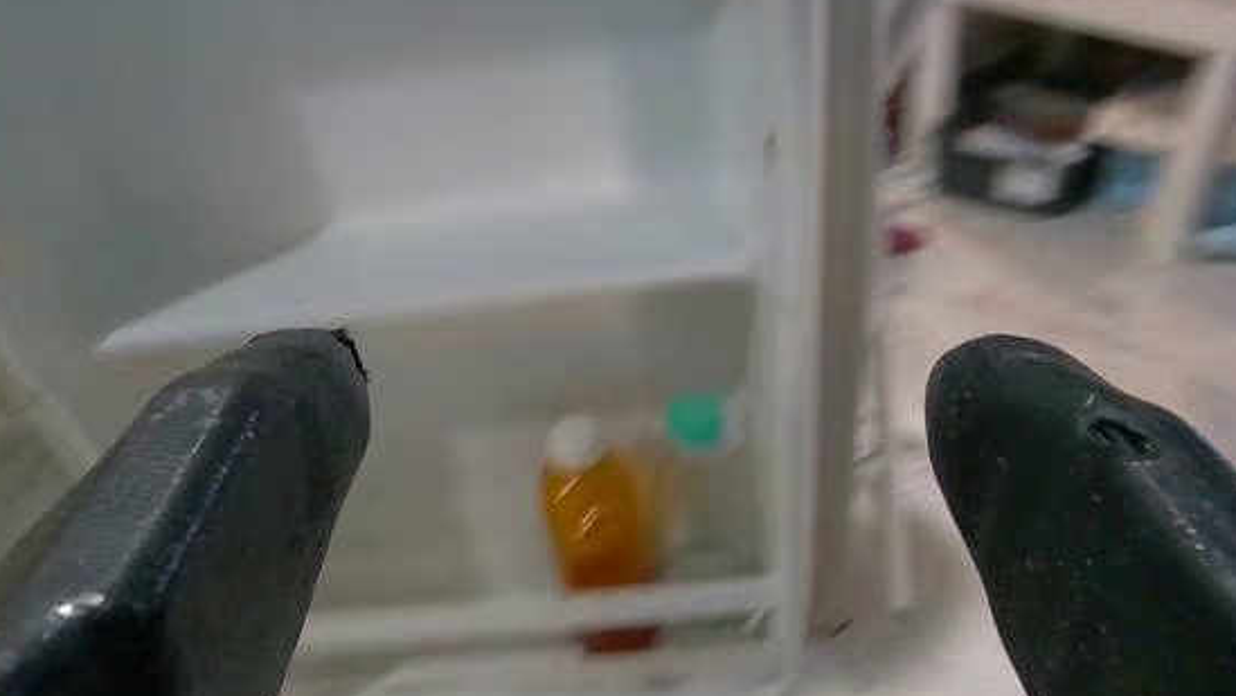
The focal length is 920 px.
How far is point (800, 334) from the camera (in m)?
0.42
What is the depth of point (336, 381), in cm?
9.1
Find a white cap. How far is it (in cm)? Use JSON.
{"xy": [575, 442], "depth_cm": 51.3}
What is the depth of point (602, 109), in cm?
41.1
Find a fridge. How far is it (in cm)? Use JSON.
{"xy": [485, 82], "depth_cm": 40.3}
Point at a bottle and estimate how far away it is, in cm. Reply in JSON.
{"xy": [595, 512], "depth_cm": 52.1}
